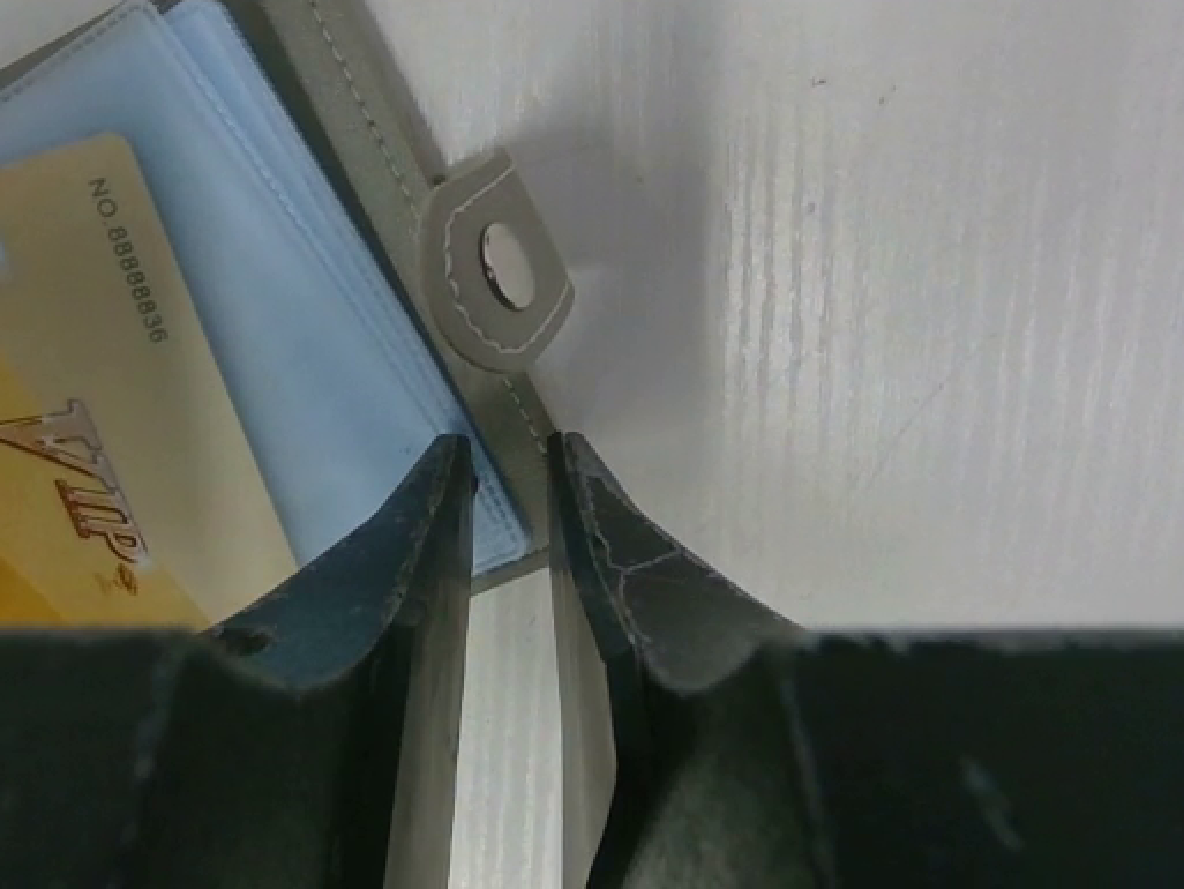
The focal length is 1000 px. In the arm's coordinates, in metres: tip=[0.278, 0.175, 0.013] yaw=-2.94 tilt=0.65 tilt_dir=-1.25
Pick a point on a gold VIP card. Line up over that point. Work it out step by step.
Gold VIP card: at (1, 294)
Spot straight below the gripper: (509, 438)
Error right in the picture ≈ -0.075 m
Error up in the picture ≈ 0.023 m
Picture right, in the arm's axes = (cos(yaw), sin(yaw)) = (cos(-2.94), sin(-2.94)) = (-0.980, -0.200)
Picture up, in the arm's axes = (-sin(yaw), cos(yaw)) = (0.200, -0.980)
Move = error right × picture right + error up × picture up = -0.075 × (-0.980, -0.200) + 0.023 × (0.200, -0.980) = (0.078, -0.008) m
Target = tip + move = (0.278, 0.175) + (0.078, -0.008) = (0.356, 0.167) m
Length of the move = √(0.078² + (-0.008)²) = 0.078 m
Lined up already (within 0.02 m)? 0.078 ≥ 0.02, so no
